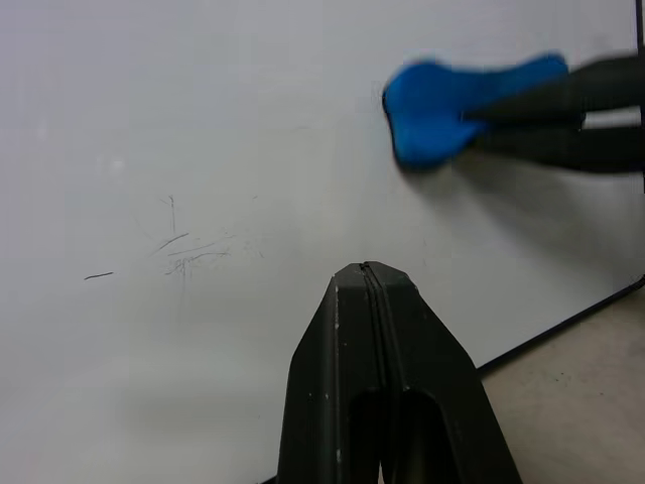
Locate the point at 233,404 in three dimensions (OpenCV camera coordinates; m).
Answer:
(-0.028, 0.052, 0.126)

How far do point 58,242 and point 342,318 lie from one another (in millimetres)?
85

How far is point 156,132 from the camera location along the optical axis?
118 mm

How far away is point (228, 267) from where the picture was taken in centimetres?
12.7

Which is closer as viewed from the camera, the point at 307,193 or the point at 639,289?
the point at 307,193

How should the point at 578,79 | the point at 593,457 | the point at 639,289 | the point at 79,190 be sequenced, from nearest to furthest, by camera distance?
the point at 79,190 < the point at 578,79 < the point at 593,457 < the point at 639,289

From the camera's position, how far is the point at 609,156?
0.131 metres

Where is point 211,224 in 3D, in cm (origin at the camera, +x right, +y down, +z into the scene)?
(-3.5, -0.6, 12.5)

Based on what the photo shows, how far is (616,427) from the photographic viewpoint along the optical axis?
16.3 centimetres

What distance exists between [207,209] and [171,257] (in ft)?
0.060

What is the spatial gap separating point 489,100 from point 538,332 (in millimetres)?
118

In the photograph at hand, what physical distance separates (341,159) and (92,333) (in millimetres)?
96

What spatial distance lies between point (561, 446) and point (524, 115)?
5.14 inches

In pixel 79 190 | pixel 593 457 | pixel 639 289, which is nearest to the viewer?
pixel 79 190

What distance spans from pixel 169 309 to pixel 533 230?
0.548 ft

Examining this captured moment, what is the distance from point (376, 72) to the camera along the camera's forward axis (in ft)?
0.495

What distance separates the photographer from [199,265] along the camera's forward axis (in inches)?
4.87

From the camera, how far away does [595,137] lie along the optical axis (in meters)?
0.132

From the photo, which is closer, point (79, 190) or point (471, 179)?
point (79, 190)

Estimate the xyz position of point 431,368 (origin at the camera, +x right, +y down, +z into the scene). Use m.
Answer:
(0.017, 0.020, 0.062)

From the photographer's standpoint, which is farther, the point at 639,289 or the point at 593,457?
the point at 639,289

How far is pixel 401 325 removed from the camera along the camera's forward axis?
0.226 ft

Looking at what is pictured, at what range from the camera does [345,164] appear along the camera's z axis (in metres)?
0.144
